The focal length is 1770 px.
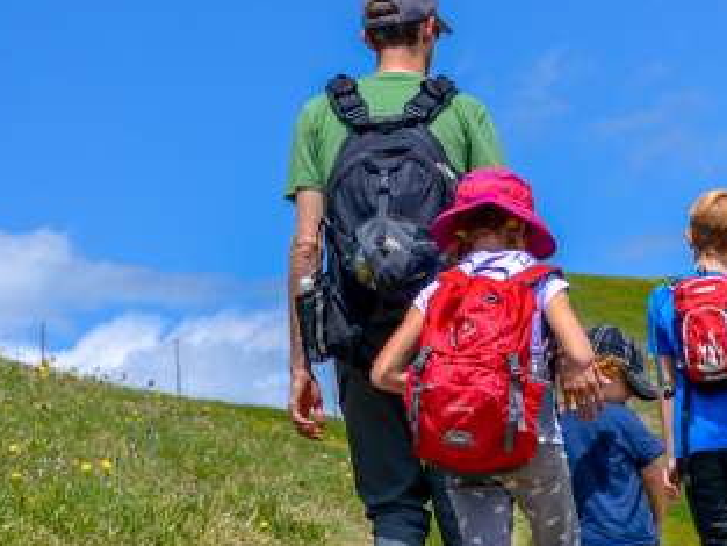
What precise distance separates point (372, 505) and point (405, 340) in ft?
3.33

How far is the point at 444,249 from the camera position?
8929 millimetres

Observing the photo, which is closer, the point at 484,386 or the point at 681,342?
the point at 484,386

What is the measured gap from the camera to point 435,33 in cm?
950

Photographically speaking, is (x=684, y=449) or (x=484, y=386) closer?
(x=484, y=386)

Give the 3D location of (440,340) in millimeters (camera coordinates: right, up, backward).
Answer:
(361, -318, -8343)

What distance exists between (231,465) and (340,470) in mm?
5948

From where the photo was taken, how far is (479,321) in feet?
27.3

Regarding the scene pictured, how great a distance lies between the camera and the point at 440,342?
27.4 ft

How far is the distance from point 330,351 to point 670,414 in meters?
3.59

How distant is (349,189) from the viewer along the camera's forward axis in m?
8.98

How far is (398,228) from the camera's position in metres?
8.68

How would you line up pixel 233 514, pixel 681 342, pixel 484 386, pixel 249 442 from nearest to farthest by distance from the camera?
pixel 484 386
pixel 681 342
pixel 233 514
pixel 249 442

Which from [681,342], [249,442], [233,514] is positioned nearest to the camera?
[681,342]

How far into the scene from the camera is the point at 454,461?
8334mm

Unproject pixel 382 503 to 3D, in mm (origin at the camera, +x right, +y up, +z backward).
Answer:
(95, -1173, -9019)

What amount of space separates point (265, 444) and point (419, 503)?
15.6 m

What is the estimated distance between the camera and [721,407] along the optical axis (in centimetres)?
1143

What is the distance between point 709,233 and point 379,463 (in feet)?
11.8

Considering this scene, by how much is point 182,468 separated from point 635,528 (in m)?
6.14

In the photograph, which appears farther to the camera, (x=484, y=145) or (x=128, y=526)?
(x=128, y=526)

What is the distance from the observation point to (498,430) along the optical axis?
827cm

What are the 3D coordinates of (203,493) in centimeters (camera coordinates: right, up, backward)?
(-126, -174, -1405)
